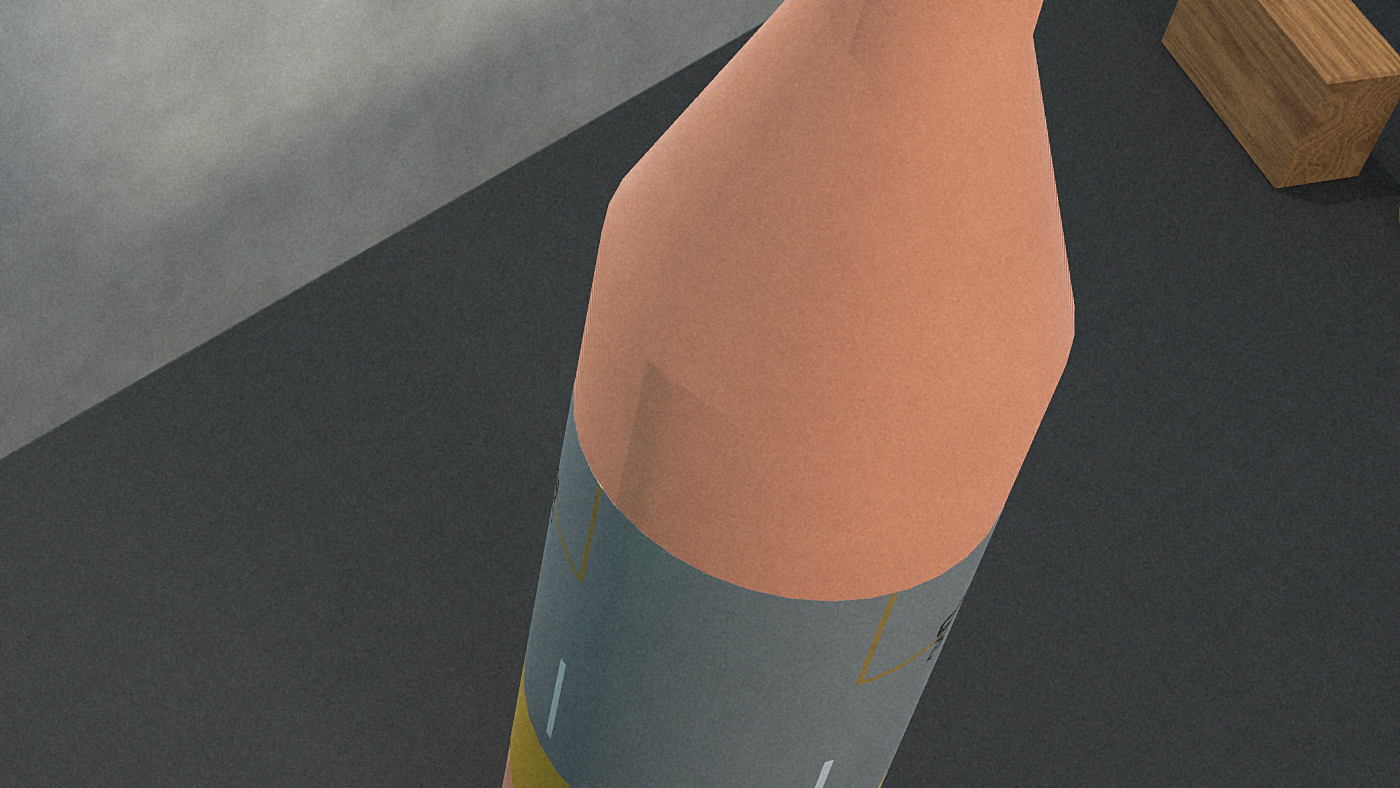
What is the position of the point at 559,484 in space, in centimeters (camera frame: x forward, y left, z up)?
(35.3, 2.4, -1.6)

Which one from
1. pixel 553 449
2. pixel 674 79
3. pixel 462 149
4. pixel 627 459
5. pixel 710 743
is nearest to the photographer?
pixel 627 459

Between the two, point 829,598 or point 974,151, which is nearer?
point 974,151

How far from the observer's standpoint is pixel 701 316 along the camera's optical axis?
0.959ft

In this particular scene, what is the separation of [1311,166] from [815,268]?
0.41 meters

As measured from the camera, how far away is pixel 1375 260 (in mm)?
637

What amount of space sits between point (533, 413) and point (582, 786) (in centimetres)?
17.3

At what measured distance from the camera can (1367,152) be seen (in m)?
0.66

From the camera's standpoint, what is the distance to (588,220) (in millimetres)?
589

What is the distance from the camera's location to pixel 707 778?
14.13 inches

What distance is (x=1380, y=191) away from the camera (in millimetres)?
661

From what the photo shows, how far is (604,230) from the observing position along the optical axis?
31.4 centimetres

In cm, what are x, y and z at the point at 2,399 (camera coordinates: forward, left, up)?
(76.7, 26.5, -0.2)

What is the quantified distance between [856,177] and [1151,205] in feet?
1.25

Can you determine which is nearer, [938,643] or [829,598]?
[829,598]

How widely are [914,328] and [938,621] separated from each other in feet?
0.25

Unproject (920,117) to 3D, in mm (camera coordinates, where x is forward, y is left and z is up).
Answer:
(272, -30, 37)

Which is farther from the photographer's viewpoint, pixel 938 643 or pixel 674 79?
pixel 674 79

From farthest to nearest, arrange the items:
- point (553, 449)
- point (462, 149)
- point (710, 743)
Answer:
point (462, 149) > point (553, 449) > point (710, 743)

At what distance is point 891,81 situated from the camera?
271mm

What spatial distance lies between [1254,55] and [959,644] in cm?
25.0

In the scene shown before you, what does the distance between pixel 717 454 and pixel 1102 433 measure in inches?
11.31

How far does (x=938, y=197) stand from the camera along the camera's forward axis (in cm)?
27.8
